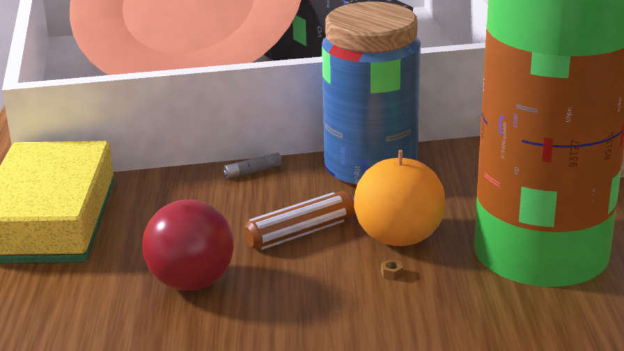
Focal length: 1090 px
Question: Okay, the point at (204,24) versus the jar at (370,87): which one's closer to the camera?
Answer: the jar at (370,87)

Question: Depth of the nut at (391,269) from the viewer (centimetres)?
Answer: 68.7 cm

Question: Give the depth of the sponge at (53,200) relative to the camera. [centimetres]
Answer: 71.8 cm

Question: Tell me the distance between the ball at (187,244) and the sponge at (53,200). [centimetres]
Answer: 12.1 cm

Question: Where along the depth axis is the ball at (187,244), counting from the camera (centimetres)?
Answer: 64.9 cm

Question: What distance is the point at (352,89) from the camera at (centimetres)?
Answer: 75.1 cm

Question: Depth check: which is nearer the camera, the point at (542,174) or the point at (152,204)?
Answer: the point at (542,174)

